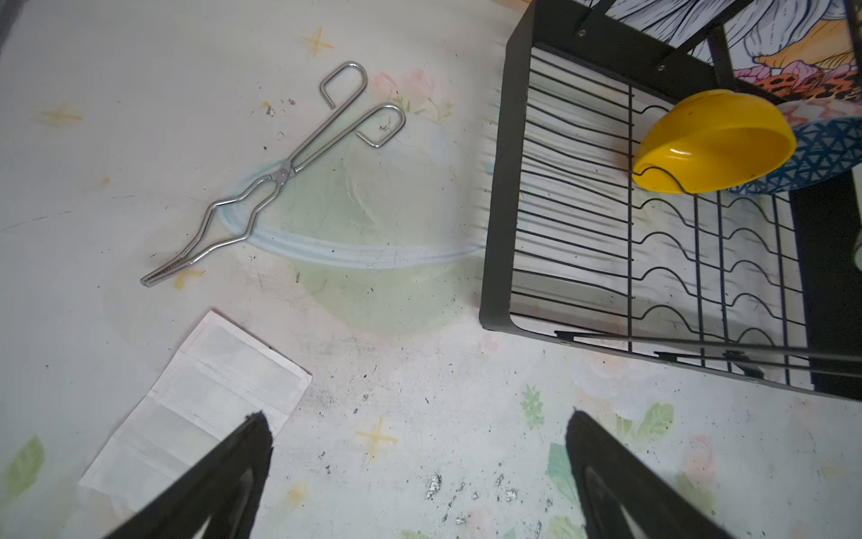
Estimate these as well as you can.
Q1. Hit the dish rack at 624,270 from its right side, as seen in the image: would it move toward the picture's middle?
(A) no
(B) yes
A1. B

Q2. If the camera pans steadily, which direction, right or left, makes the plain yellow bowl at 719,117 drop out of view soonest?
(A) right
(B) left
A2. B

